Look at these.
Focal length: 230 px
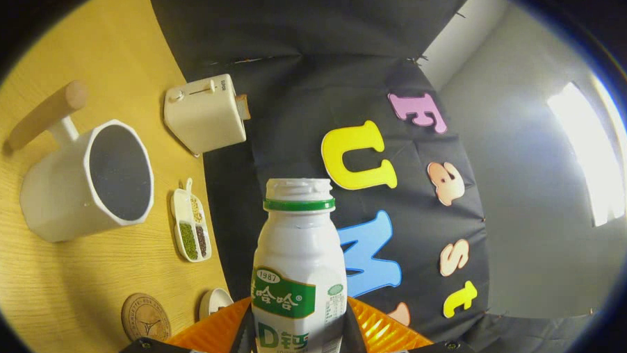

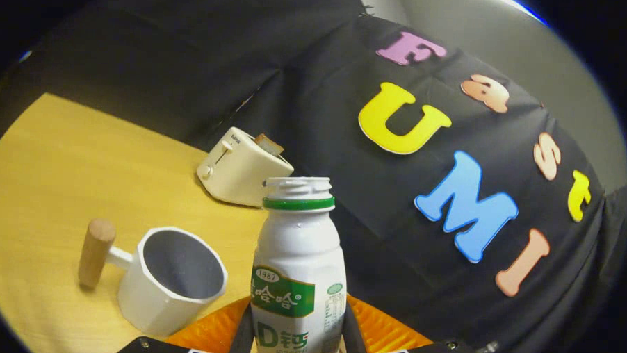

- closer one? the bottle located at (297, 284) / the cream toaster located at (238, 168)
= bottle
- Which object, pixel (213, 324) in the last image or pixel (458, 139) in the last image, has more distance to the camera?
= pixel (458, 139) in the last image
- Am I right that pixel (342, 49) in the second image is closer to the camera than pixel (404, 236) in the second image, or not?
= No
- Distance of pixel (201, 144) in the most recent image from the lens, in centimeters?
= 119.7
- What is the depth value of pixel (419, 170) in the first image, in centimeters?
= 112.3
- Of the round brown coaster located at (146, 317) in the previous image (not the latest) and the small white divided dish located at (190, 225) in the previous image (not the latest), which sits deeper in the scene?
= small white divided dish
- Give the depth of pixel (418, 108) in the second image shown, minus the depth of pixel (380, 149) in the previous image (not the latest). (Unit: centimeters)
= -19.5
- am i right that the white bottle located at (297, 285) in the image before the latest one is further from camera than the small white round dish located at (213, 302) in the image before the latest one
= No
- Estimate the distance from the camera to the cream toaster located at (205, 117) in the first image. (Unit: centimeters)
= 60.6
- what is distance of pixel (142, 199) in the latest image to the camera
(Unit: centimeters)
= 34.2
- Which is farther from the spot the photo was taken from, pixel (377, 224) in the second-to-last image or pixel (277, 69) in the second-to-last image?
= pixel (277, 69) in the second-to-last image
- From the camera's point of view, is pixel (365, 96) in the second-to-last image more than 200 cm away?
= No
